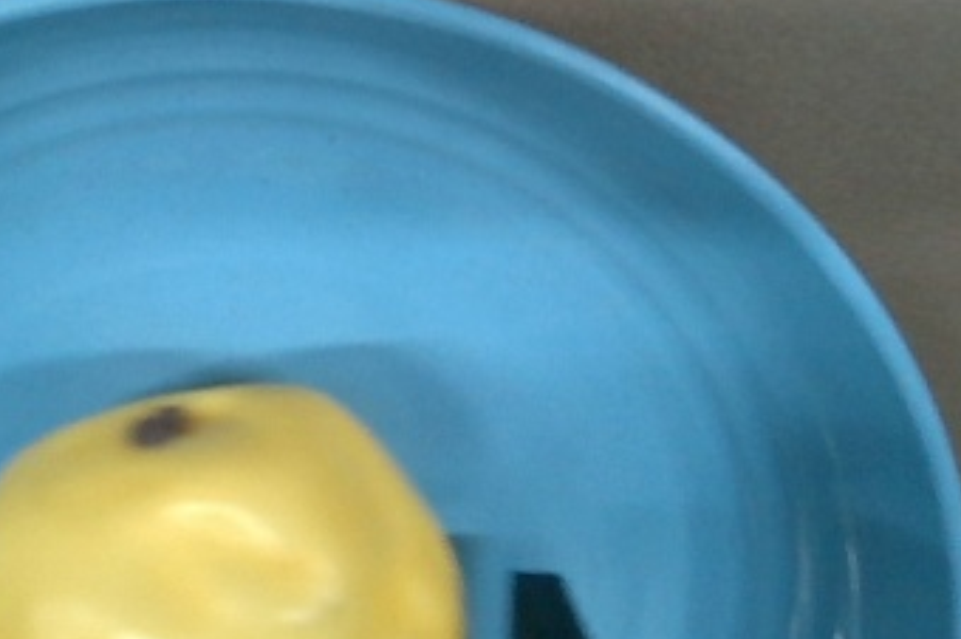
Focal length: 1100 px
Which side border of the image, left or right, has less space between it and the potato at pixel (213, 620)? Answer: Left.
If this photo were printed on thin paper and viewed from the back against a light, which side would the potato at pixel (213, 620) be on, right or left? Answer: Right.
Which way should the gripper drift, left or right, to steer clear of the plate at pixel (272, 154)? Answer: Right.
